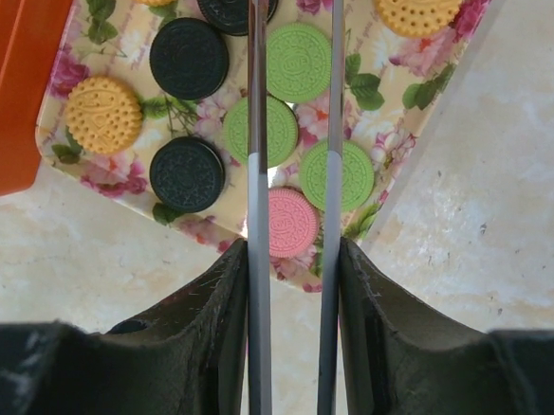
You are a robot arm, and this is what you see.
Q1. To bring the black cookie at x=188, y=56 toward the pink cookie at x=291, y=212, should the gripper drag it rightward in the image? Format: JSON
A1. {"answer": "yes"}

Q2. Should someone behind the camera, looking the same way, grab the black cookie at x=188, y=56 with their right or left hand if they want to reach across their body? Format: JSON
A2. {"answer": "right"}

Q3. Does the floral tray at x=400, y=67 appear somewhere other than right of the photo's centre? Format: JSON
A3. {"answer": "no"}

